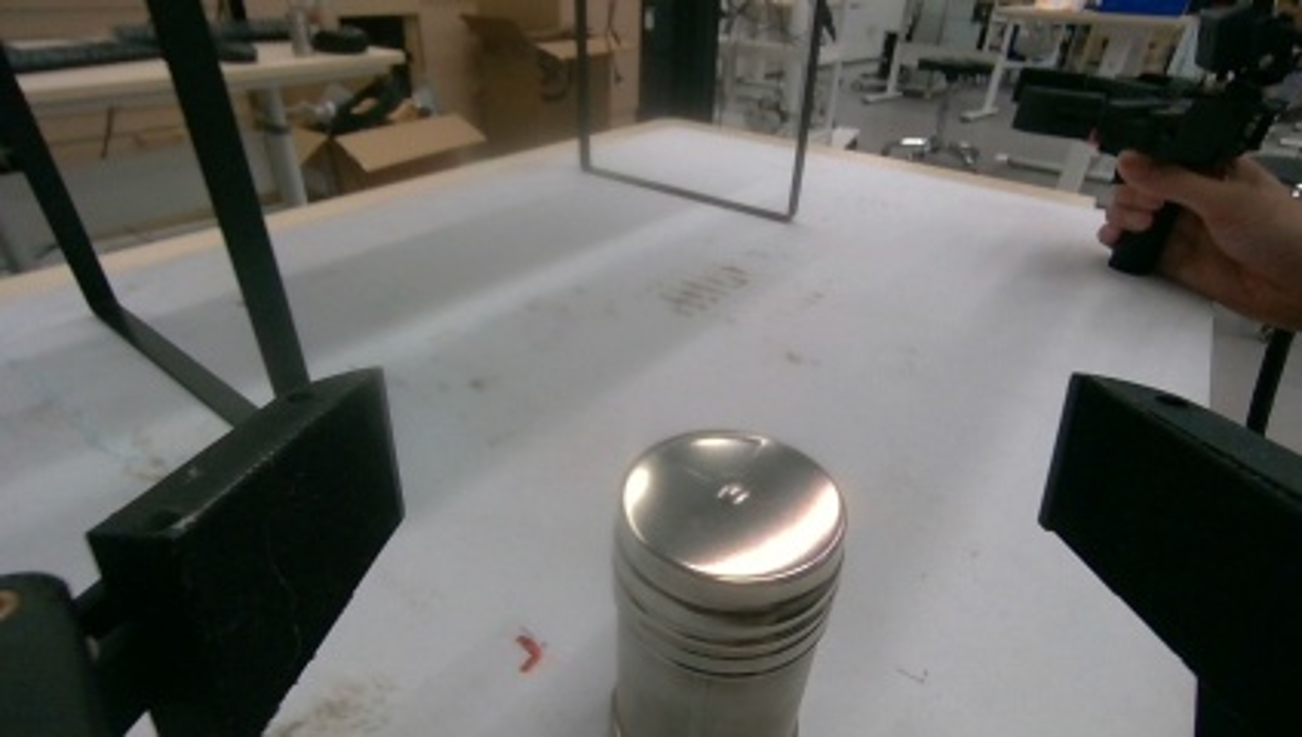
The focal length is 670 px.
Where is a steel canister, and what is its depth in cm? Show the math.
Position in the image: (729, 526)
Endpoints: (614, 583), (832, 587)
Span in pixels = √((832 − 614)² + (587 − 583)²) = 218 px
True span ≈ 3.8 cm
Distance from the camera = focal length × true span ÷ span in pixels = 670 × 3.8 ÷ 218 = 11.7 cm
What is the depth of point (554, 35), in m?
2.73
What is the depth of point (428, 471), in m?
0.24
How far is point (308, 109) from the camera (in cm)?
232.7
